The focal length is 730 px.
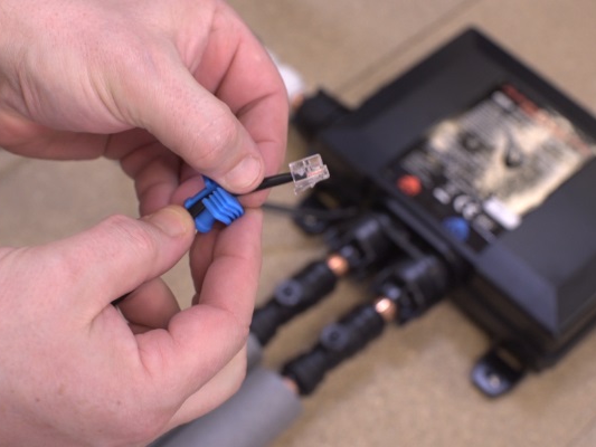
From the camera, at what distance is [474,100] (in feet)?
2.31

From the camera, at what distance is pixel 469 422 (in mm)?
639

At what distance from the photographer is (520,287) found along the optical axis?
23.9 inches

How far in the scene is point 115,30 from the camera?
17.4 inches

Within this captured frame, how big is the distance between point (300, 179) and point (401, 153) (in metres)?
0.24

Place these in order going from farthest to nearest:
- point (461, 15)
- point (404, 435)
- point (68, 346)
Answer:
point (461, 15) → point (404, 435) → point (68, 346)

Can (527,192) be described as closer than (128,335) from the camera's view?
No

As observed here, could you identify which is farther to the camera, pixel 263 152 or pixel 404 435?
pixel 404 435

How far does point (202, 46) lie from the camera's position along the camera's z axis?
499 mm

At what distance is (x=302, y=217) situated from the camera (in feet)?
2.32

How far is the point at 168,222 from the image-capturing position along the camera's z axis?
43 cm

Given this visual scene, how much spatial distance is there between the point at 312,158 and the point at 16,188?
0.38 meters

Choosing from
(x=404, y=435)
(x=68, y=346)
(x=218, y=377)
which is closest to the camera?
(x=68, y=346)

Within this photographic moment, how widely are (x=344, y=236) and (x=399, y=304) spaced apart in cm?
8

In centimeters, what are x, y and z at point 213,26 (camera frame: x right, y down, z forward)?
(-6, -14, 50)

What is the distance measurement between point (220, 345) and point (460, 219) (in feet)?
1.02

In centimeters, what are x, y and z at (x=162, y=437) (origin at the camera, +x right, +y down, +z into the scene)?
(-10, 16, 54)

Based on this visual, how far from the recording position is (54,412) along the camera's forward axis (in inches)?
14.7

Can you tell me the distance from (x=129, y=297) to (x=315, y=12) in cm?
51

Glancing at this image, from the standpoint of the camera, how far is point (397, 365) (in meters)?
0.66

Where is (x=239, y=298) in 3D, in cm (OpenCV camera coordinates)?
(-4, 5, 44)

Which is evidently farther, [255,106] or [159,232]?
[255,106]

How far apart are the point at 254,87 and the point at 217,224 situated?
4.1 inches
